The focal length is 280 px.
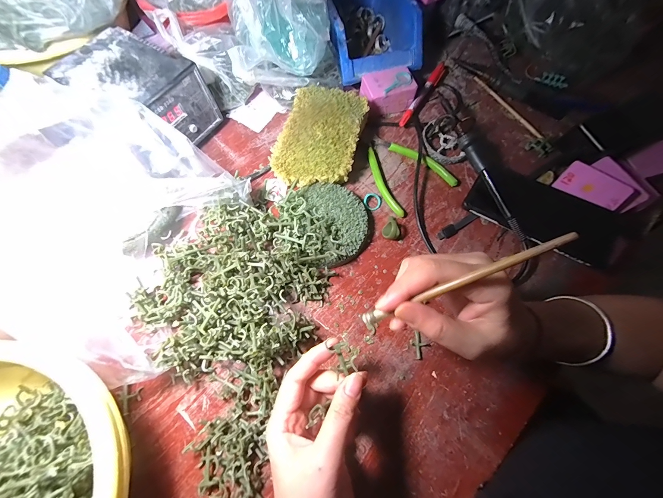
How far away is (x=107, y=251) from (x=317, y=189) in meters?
0.236

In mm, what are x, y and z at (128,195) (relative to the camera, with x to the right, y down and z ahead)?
(-216, -57, 297)

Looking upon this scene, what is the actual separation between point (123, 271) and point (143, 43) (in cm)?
26.2

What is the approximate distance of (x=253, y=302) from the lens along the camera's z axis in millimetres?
283

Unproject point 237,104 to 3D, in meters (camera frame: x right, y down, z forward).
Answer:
(-0.135, -0.206, 0.399)

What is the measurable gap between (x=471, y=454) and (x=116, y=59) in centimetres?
56.2

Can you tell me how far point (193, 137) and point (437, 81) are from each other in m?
0.364

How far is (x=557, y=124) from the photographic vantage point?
0.414 metres

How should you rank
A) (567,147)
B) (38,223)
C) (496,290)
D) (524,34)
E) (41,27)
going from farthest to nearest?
1. (524,34)
2. (567,147)
3. (41,27)
4. (38,223)
5. (496,290)

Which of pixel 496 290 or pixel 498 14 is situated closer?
pixel 496 290

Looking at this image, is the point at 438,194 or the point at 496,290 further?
the point at 438,194

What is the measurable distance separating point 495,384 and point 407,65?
0.425 meters

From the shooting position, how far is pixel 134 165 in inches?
11.53

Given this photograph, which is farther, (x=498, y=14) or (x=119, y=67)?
(x=498, y=14)

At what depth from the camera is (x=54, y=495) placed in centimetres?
18.3

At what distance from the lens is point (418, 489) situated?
261mm

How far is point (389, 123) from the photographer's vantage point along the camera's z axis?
0.405 metres

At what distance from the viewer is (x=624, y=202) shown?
13.24 inches

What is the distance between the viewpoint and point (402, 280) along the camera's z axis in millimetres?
197

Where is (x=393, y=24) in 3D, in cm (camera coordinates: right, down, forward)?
(9.6, -35.0, 43.4)

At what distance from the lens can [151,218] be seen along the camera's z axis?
0.308 metres

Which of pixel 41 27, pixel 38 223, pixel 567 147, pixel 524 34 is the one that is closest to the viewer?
pixel 38 223

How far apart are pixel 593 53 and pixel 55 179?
2.340 feet
